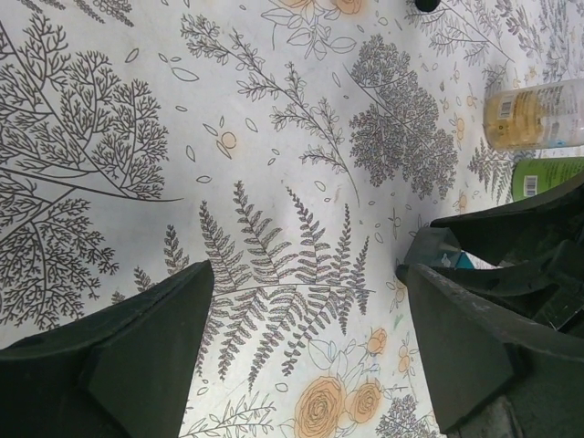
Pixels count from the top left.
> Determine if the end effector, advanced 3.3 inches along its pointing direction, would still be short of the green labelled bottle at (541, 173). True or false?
true
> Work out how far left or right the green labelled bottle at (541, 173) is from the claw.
right by 8 inches
